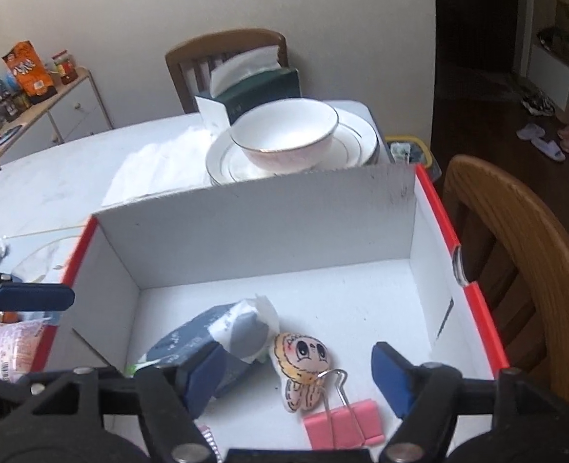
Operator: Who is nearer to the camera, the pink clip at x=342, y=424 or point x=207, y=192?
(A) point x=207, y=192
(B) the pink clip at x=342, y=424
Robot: B
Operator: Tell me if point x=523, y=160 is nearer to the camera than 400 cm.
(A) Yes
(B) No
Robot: A
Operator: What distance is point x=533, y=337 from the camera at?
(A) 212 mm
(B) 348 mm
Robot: B
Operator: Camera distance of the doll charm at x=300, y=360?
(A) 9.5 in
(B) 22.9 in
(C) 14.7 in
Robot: A
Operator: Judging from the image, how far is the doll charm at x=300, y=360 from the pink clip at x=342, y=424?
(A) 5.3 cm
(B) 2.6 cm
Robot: A
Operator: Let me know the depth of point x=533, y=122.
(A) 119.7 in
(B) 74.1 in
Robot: B
